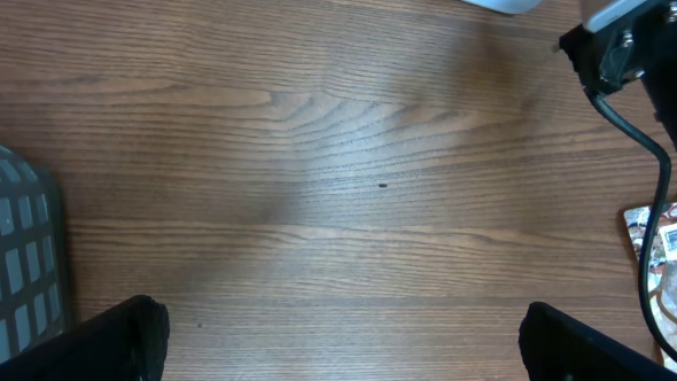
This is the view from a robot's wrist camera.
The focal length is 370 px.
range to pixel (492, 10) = 37.7 cm
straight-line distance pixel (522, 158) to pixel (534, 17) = 14.9 cm
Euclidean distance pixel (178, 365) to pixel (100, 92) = 25.6 cm
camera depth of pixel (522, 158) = 39.4 cm
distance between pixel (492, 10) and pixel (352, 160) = 21.2 cm
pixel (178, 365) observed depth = 34.8 cm
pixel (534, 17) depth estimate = 38.5 cm
